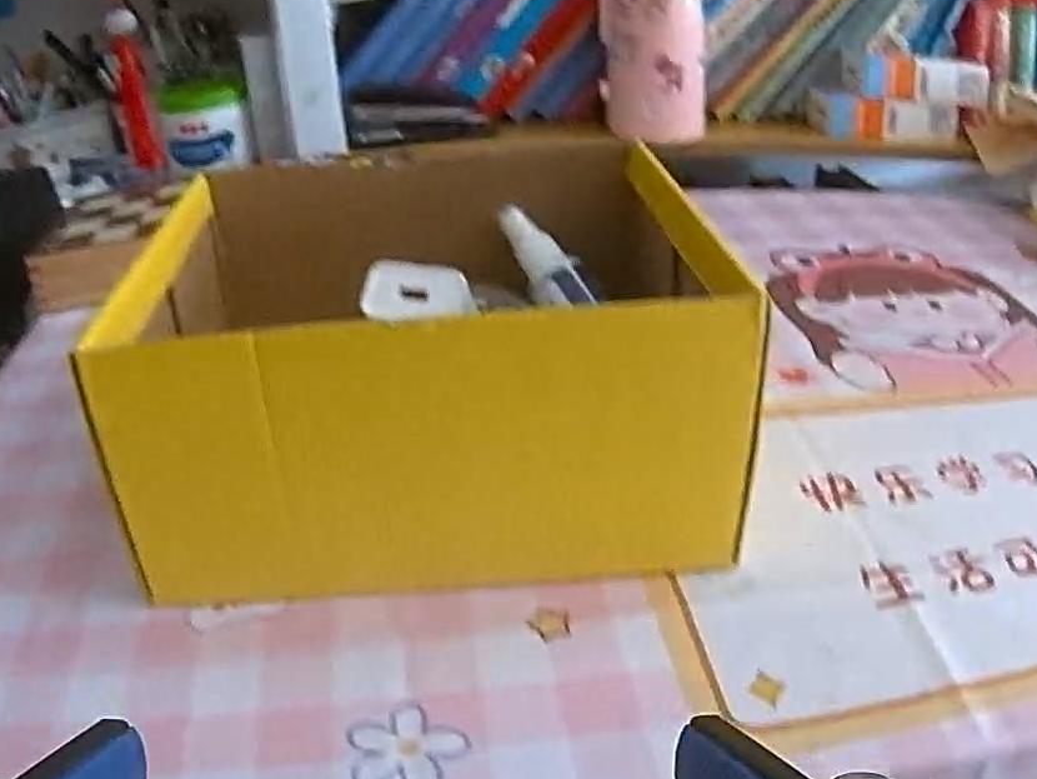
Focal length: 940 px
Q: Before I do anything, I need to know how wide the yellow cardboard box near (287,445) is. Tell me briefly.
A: Width-wise, the yellow cardboard box near (287,445) comes in at 23.4cm.
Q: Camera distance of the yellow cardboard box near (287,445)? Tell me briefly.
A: The estimated depth of the yellow cardboard box near (287,445) from the camera is 31.8cm.
